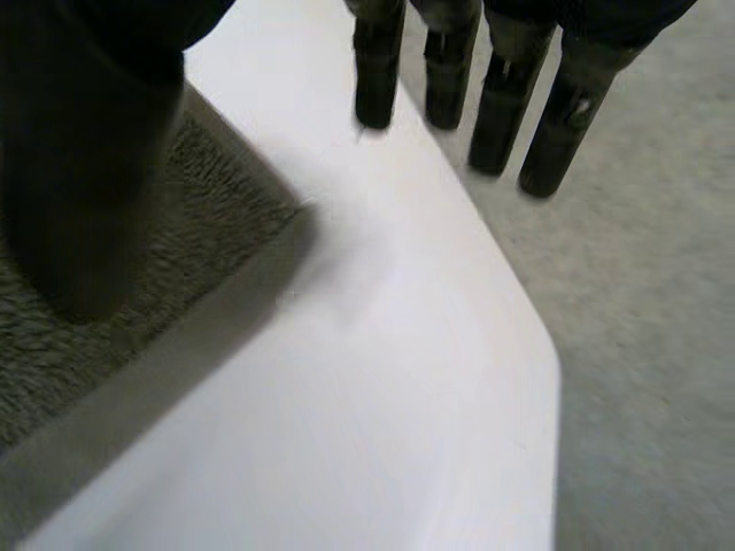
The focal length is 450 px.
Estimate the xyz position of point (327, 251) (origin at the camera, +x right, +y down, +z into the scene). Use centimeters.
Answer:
(-2.0, -1.1, 25.8)

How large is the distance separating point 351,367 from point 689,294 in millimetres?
443

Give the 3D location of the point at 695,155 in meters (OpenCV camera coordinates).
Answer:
(0.324, -0.114, 0.437)

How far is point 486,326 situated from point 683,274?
253 mm

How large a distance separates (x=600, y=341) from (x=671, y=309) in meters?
0.084

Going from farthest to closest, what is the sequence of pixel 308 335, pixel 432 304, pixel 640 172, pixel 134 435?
pixel 640 172, pixel 432 304, pixel 308 335, pixel 134 435

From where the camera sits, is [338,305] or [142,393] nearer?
[142,393]

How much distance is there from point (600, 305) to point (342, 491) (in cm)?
44.4

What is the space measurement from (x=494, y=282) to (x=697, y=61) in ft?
0.891

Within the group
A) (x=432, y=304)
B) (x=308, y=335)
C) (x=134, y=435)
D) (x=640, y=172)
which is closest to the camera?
(x=134, y=435)

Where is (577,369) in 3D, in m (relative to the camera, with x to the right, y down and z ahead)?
(0.271, 0.124, 0.572)

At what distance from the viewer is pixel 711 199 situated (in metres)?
0.446

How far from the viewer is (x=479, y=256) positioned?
47.1cm

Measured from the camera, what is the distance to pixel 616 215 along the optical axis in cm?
48.6

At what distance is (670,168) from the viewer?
0.449 meters

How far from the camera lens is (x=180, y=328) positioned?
6.65 inches

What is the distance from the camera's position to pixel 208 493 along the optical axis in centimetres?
15.1

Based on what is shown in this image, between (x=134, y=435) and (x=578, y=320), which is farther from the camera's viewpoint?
(x=578, y=320)

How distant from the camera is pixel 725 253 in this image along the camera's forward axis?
45.9cm

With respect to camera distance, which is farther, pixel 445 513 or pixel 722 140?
pixel 722 140

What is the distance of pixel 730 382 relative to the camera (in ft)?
1.660

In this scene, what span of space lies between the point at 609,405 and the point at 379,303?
0.454 meters

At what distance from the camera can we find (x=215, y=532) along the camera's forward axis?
14.7 cm
